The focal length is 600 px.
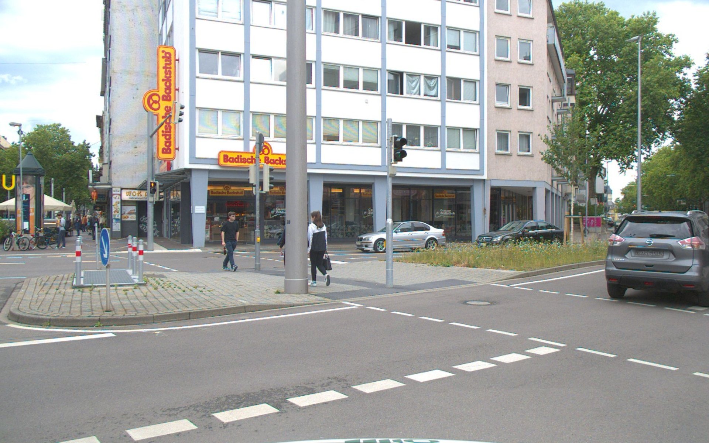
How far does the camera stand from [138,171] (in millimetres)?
41877

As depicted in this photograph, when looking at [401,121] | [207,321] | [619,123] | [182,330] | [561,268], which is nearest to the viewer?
[182,330]

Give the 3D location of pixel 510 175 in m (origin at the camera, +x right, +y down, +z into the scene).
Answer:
(9.44, -2.56, 37.56)

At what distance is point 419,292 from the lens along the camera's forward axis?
12.6 meters

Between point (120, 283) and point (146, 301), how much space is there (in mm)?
3030

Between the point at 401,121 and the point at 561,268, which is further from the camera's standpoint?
the point at 401,121

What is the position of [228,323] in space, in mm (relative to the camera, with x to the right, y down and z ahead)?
(-2011, 1528, 9082)

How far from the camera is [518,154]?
37696 mm

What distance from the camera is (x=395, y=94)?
113 feet

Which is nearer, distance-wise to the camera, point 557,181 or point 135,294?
point 135,294

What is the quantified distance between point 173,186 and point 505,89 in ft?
75.1

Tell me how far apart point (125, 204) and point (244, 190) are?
12.7 meters

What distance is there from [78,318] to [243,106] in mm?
22626

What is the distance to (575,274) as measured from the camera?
52.3 feet

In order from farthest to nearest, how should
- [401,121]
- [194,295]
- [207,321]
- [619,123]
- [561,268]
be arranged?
1. [619,123]
2. [401,121]
3. [561,268]
4. [194,295]
5. [207,321]

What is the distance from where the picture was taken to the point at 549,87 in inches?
1654

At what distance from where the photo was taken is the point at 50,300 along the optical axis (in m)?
10.9

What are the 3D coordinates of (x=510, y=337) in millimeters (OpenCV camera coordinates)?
(1999, 1521, 7930)

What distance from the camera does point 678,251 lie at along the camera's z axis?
10359 millimetres

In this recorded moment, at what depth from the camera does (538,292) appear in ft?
41.4

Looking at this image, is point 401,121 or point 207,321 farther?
point 401,121

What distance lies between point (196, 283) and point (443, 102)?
24234 mm

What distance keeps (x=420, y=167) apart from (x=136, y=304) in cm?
2566
